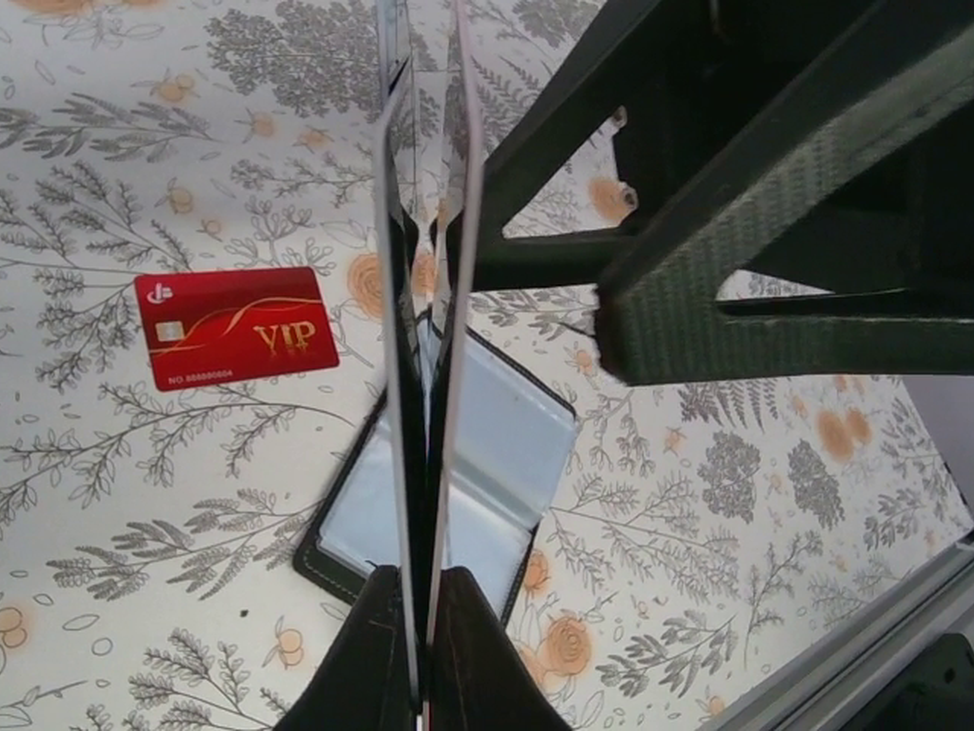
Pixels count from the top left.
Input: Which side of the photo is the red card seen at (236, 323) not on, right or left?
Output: Right
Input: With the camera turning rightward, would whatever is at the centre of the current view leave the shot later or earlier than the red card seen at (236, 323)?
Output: Later
